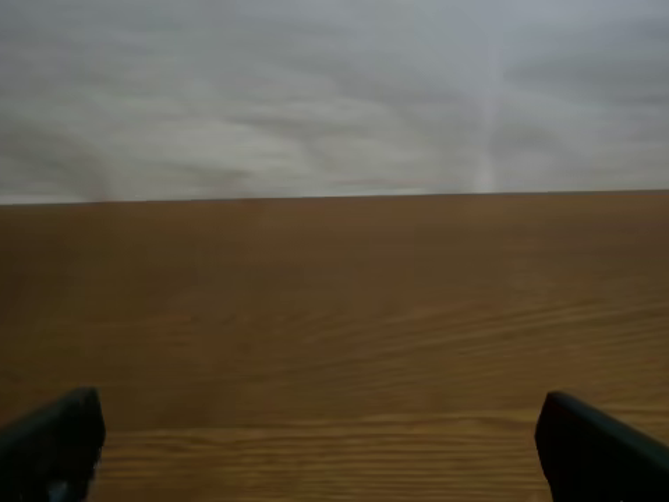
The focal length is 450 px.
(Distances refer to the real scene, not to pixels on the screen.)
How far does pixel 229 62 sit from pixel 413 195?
0.983 feet

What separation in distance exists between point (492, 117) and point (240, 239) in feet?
1.204

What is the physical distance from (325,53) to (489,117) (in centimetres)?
23.2

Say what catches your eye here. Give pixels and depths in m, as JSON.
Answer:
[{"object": "pale wall", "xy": [325, 84], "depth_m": 0.571}]

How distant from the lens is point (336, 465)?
280 mm

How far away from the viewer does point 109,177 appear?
609mm

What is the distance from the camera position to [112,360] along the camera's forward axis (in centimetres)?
35.5

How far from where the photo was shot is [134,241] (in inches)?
20.52

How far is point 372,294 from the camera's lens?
43.3cm

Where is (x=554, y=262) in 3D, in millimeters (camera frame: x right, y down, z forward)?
(231, 13, 486)

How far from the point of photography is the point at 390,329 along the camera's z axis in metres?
0.390

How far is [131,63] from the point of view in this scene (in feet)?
1.771

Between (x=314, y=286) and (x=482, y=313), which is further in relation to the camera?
(x=314, y=286)

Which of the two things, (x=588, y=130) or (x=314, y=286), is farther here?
(x=588, y=130)

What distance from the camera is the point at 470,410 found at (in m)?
0.317

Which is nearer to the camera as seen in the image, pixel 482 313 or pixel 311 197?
pixel 482 313

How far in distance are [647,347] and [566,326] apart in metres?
0.059

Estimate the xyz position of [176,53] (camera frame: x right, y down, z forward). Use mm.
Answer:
(-193, -240, 539)
